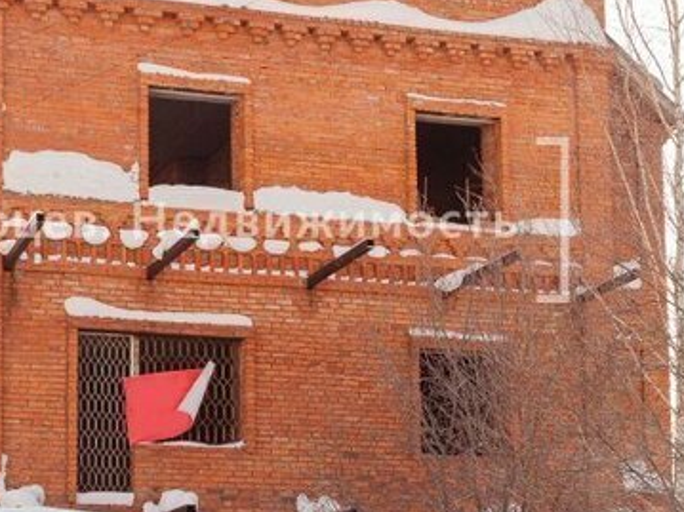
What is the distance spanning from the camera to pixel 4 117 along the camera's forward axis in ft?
58.5

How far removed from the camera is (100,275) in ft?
58.8

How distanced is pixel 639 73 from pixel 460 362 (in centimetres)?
427

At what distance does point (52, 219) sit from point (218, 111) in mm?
4193

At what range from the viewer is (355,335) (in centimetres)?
1896

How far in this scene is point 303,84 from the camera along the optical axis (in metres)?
19.3

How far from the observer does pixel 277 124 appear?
19016 mm

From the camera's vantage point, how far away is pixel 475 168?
20.7 metres

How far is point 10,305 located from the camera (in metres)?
17.4

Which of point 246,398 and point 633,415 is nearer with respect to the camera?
point 633,415

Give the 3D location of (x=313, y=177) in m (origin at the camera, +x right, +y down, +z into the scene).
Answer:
(-0.33, -0.89, 19.08)

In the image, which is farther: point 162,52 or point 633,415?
point 162,52

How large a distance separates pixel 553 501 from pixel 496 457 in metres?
0.77

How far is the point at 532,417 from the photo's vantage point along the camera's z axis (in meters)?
17.0

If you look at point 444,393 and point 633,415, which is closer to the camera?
point 633,415

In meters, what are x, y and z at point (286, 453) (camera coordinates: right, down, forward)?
(-0.61, 2.19, 18.33)

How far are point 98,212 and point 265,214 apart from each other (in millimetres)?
1939

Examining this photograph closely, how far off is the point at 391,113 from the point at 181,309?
3.54 metres

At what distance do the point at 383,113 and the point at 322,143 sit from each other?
895 millimetres

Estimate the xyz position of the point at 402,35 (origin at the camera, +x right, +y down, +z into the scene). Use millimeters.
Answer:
(695, -2589, 19763)

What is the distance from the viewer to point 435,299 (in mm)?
18503
